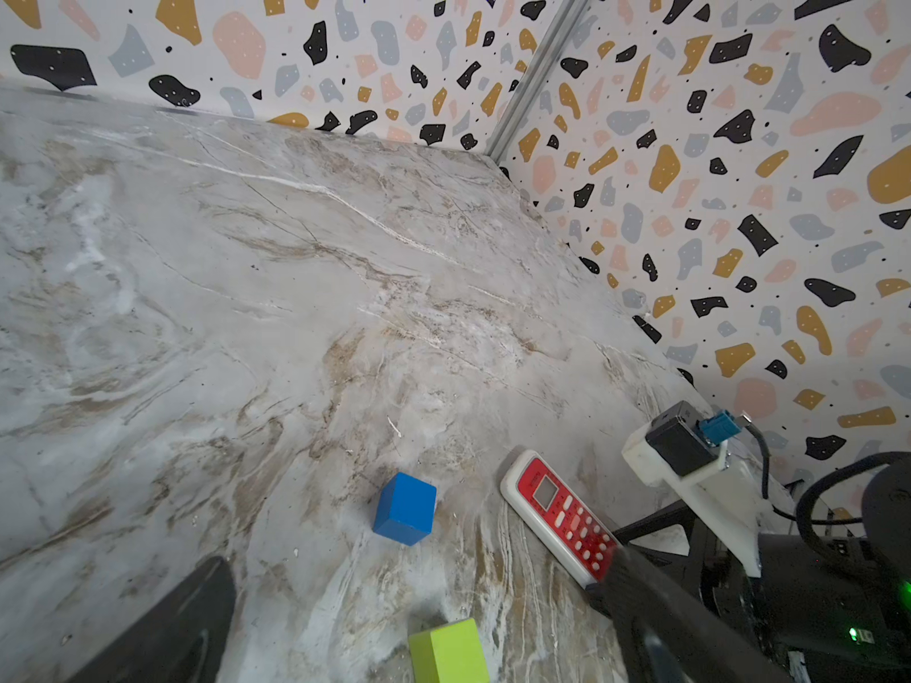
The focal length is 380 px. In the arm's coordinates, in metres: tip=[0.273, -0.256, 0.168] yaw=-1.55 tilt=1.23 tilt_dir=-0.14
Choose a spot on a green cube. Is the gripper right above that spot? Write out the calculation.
Green cube: pixel (446, 648)
Spot straight below the gripper: (289, 660)
Gap right in the picture ≈ 0.077 m
Gap up in the picture ≈ 0.004 m
Picture right, in the arm's axes = (cos(yaw), sin(yaw)) = (cos(-1.55), sin(-1.55)) = (0.021, -1.000)
Picture up, in the arm's axes = (-sin(yaw), cos(yaw)) = (1.000, 0.021)
Move = gap right × picture right + gap up × picture up = 0.077 × (0.021, -1.000) + 0.004 × (1.000, 0.021) = (0.006, -0.077) m
Target = tip + move = (0.273, -0.256) + (0.006, -0.077) = (0.279, -0.333) m
Distance to move = √(0.006² + (-0.077)²) = 0.077 m
Lined up (within 0.02 m)? 0.077 ≥ 0.02, so no
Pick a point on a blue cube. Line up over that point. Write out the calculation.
Blue cube: pixel (409, 496)
Spot straight below the gripper: (289, 660)
Gap right in the picture ≈ 0.053 m
Gap up in the picture ≈ 0.079 m
Picture right, in the arm's axes = (cos(yaw), sin(yaw)) = (cos(-1.55), sin(-1.55)) = (0.021, -1.000)
Picture up, in the arm's axes = (-sin(yaw), cos(yaw)) = (1.000, 0.021)
Move = gap right × picture right + gap up × picture up = 0.053 × (0.021, -1.000) + 0.079 × (1.000, 0.021) = (0.080, -0.051) m
Target = tip + move = (0.273, -0.256) + (0.080, -0.051) = (0.353, -0.307) m
Distance to move = √(0.080² + (-0.051)²) = 0.095 m
Lined up to begin with (within 0.02 m)? 0.095 ≥ 0.02, so no
